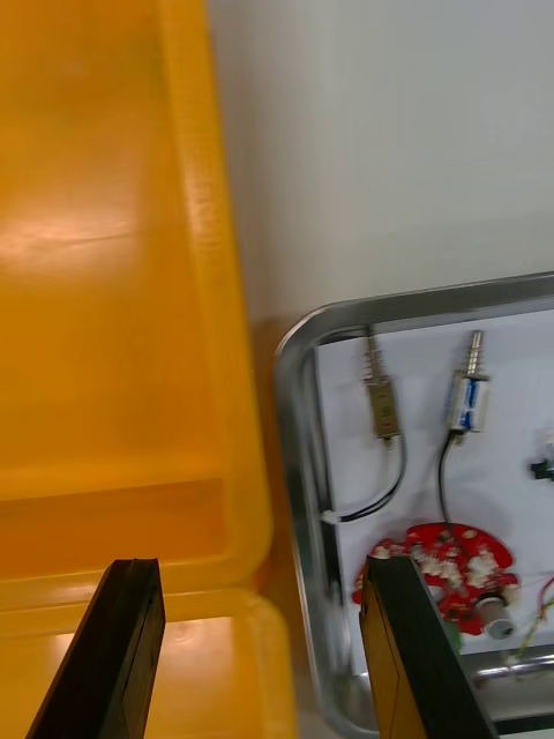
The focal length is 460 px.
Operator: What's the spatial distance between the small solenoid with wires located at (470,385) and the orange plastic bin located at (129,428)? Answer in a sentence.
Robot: The actual distance between the small solenoid with wires located at (470,385) and the orange plastic bin located at (129,428) is close to 18.5 cm.
